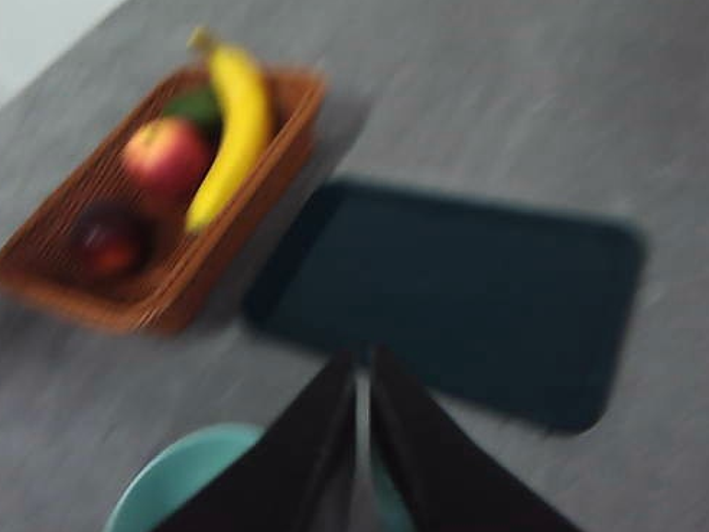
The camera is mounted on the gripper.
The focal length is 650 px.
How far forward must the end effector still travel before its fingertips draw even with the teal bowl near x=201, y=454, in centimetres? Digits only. 20.5
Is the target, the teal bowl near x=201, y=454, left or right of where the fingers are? left
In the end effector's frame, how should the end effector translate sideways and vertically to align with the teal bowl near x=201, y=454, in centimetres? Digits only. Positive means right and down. (-9.4, 20.3)
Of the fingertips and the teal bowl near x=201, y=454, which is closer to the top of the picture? the fingertips
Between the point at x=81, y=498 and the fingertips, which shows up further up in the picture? the fingertips
